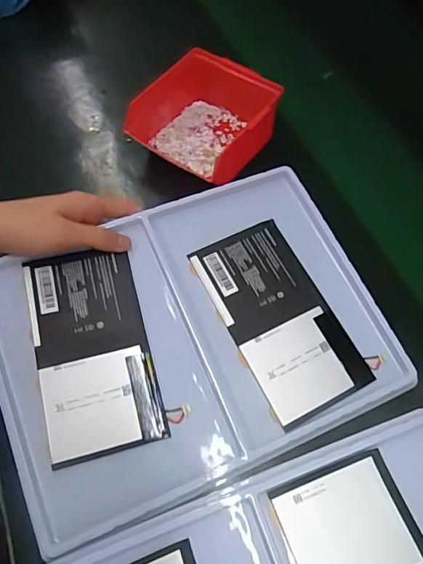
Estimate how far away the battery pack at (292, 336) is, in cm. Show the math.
Opposite edges: (233, 234), (329, 404)
Actual span ≈ 17.3 cm
Span in pixels = √((329 − 233)² + (404 − 234)²) = 195 px
Focal length ≈ 440 px
Depth = focal length × actual span ÷ span in pixels = 440 × 17.3 ÷ 195 = 39.0 cm
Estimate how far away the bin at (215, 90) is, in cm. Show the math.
Opposite edges: (148, 85), (263, 146)
Actual span ≈ 14.6 cm
Span in pixels = √((263 − 148)² + (146 − 85)²) = 130 px
Depth = focal length × actual span ÷ span in pixels = 440 × 14.6 ÷ 130 = 49.4 cm
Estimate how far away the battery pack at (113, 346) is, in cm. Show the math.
Opposite edges: (83, 251), (123, 449)
Actual span ≈ 16.9 cm
Span in pixels = √((123 − 83)² + (449 − 251)²) = 202 px
Depth = focal length × actual span ÷ span in pixels = 440 × 16.9 ÷ 202 = 36.8 cm
